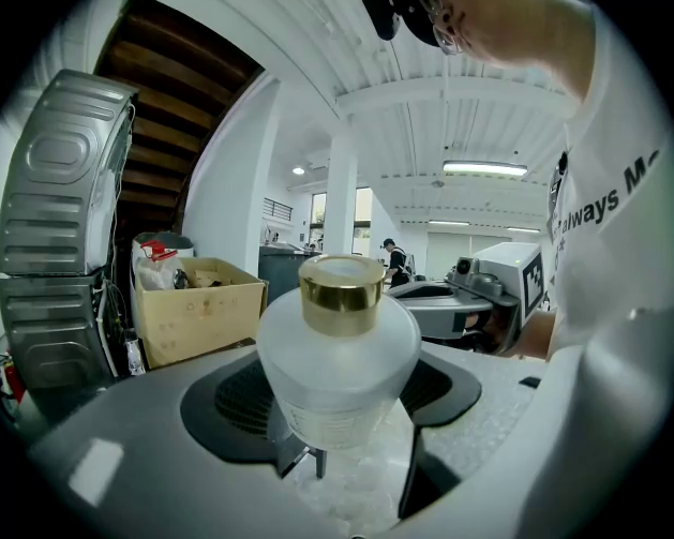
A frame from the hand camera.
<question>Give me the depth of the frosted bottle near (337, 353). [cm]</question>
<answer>6.8 cm</answer>
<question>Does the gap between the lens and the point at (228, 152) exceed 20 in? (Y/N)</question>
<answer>Y</answer>
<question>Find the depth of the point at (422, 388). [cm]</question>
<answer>7.8 cm</answer>
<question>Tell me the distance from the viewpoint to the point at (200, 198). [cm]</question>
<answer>140.4 cm</answer>
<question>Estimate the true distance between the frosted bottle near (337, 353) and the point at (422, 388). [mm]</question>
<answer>62 mm</answer>
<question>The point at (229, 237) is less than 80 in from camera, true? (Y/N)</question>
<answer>Y</answer>
